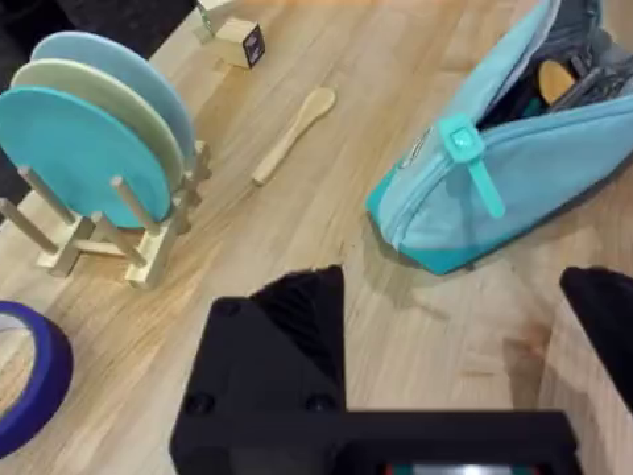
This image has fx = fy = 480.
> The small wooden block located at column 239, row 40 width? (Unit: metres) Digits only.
0.046
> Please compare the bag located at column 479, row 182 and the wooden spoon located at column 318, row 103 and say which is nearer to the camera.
bag
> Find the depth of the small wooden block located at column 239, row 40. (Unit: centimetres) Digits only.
42.5
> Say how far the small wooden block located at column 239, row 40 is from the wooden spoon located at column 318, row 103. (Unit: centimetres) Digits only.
9.4
